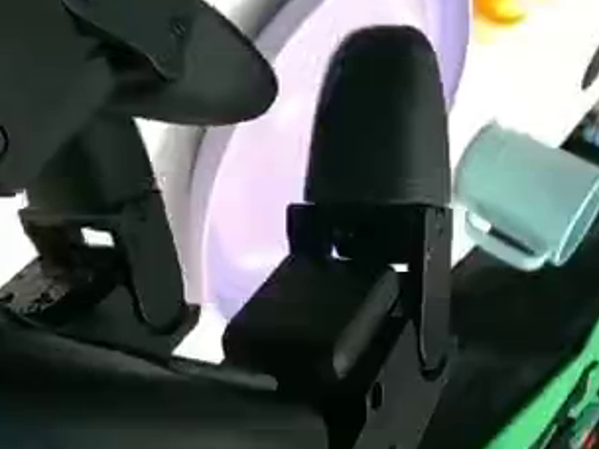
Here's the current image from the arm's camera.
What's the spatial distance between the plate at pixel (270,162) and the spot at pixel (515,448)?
79.2 centimetres.
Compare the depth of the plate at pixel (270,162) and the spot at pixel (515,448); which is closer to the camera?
The plate at pixel (270,162).
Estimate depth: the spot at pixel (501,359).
99.4 centimetres.
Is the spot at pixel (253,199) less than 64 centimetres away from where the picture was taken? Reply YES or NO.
YES.
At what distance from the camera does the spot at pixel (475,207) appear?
57.4 centimetres.
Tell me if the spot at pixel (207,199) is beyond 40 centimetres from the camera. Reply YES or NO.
NO.
